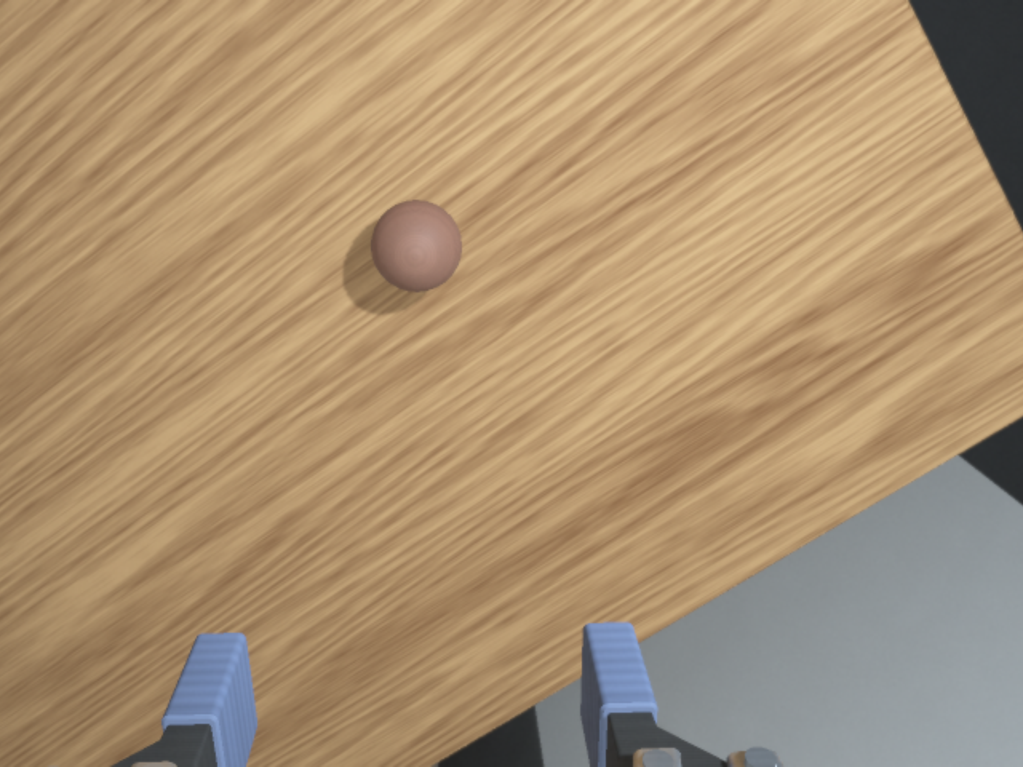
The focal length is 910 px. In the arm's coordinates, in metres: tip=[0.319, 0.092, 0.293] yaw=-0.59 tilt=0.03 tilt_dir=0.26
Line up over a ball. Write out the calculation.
Ball: at (416, 245)
Where the gripper would land: (428, 299)
Offset right in the picture ≈ -0.003 m
Offset up in the picture ≈ 0.034 m
Picture right, in the arm's axes = (cos(yaw), sin(yaw)) = (cos(-0.59), sin(-0.59)) = (0.831, -0.556)
Picture up, in the arm's axes = (-sin(yaw), cos(yaw)) = (0.556, 0.831)
Move = offset right × picture right + offset up × picture up = -0.003 × (0.831, -0.556) + 0.034 × (0.556, 0.831) = (0.016, 0.030) m
New position = tip + move = (0.319, 0.092) + (0.016, 0.030) = (0.335, 0.122) m
Length of the move = √(0.016² + 0.030²) = 0.034 m
Already lined up (within 0.02 m)? 0.034 ≥ 0.02, so no
